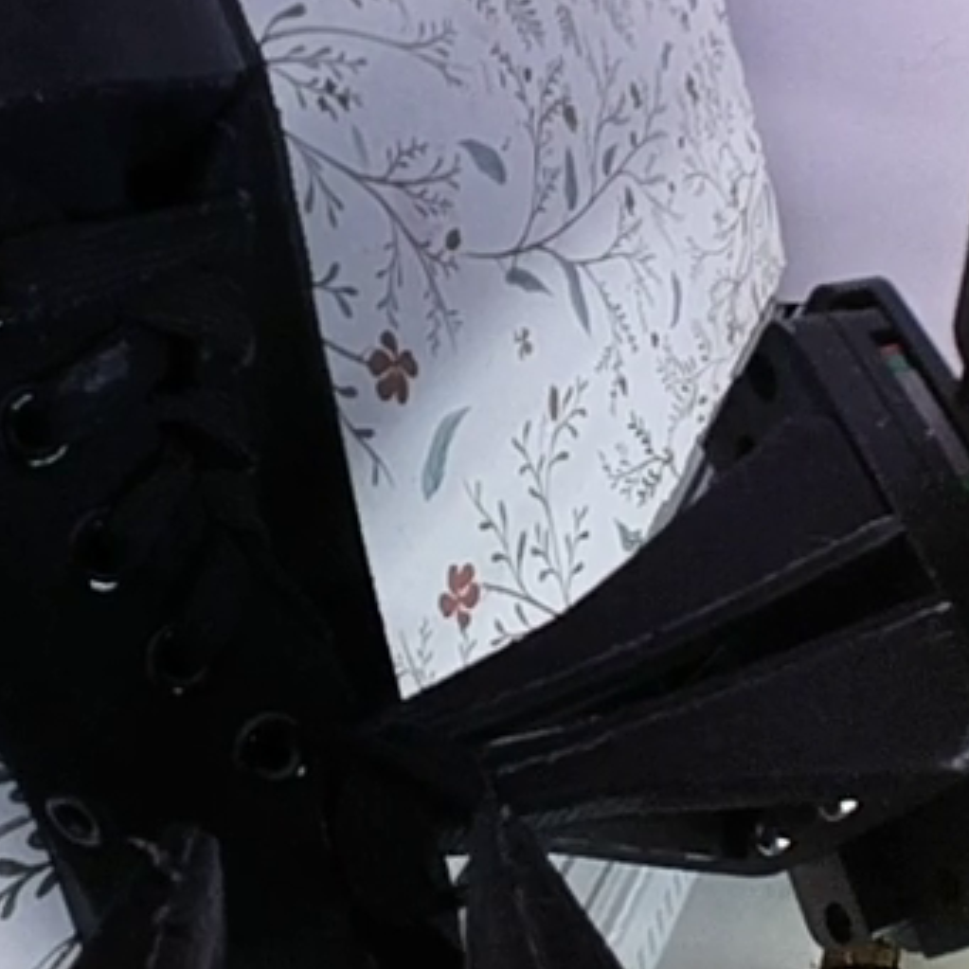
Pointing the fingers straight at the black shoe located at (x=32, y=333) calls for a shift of 0.034 metres left and 0.047 metres up.
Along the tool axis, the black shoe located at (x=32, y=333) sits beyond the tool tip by 0.032 metres.
